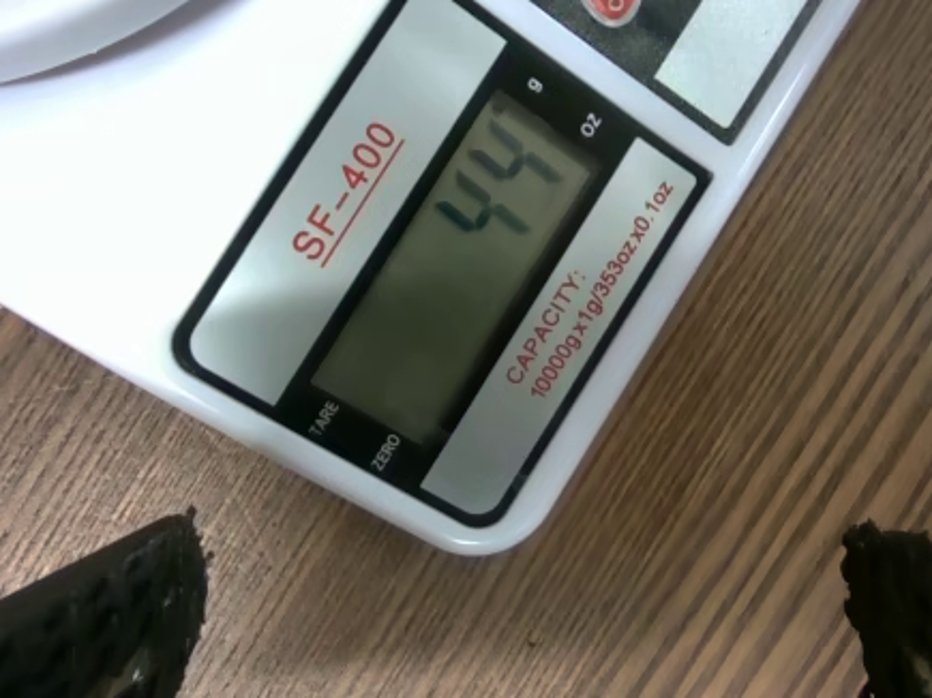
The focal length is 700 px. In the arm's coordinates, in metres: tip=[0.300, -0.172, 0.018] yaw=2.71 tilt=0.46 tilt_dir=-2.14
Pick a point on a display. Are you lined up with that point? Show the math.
Display: pixel (406, 356)
Where the gripper would land: (532, 526)
Offset right in the image ~ -0.019 m
Offset up in the image ~ 0.027 m
Image right, in the arm's axes = (cos(yaw), sin(yaw)) = (cos(2.71), sin(2.71)) = (-0.908, 0.418)
Image up, in the arm's axes = (-sin(yaw), cos(yaw)) = (-0.418, -0.908)
Move = offset right * image right + offset up * image up = -0.019 * (-0.908, 0.418) + 0.027 * (-0.418, -0.908) = (0.006, -0.032) m
Goal = tip + move = (0.300, -0.172) + (0.006, -0.032) = (0.306, -0.204) m
Length of the move = sqrt(0.006**2 + (-0.032)**2) = 0.033 m
Lined up (within 0.02 m)? 0.033 >= 0.02, so no
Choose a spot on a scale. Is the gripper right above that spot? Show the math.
Scale: pixel (354, 206)
Where the gripper would land: (532, 526)
Offset right in the image ~ -0.027 m
Offset up in the image ~ 0.049 m
Image right, in the arm's axes = (cos(yaw), sin(yaw)) = (cos(2.71), sin(2.71)) = (-0.908, 0.418)
Image up, in the arm's axes = (-sin(yaw), cos(yaw)) = (-0.418, -0.908)
Move = offset right * image right + offset up * image up = -0.027 * (-0.908, 0.418) + 0.049 * (-0.418, -0.908) = (0.004, -0.056) m
Goal = tip + move = (0.300, -0.172) + (0.004, -0.056) = (0.304, -0.228) m
Length of the move = sqrt(0.004**2 + (-0.056)**2) = 0.056 m
Lined up (within 0.02 m)? 0.056 >= 0.02, so no
